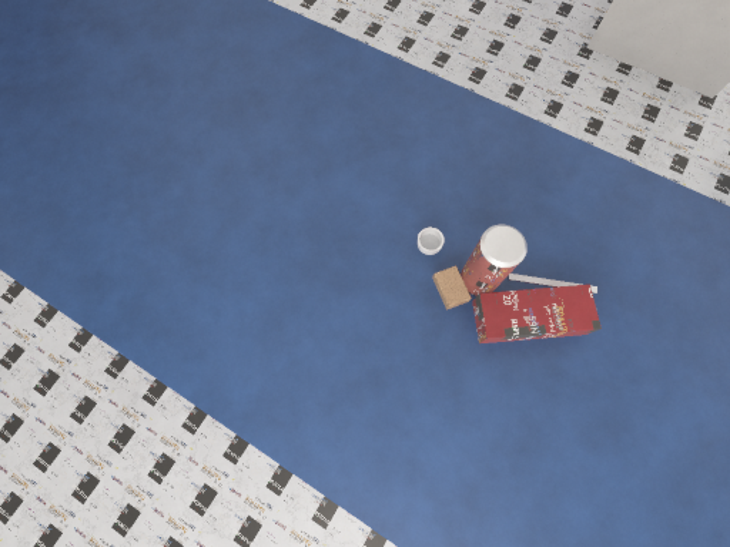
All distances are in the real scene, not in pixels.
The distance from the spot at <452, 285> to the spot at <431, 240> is 8.2 centimetres.
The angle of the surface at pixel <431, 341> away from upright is 90°.
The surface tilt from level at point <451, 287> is 1°.
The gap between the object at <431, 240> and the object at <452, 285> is 3.1 centimetres.
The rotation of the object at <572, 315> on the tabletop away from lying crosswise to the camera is 5°.
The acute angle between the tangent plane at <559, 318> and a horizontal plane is 0°.
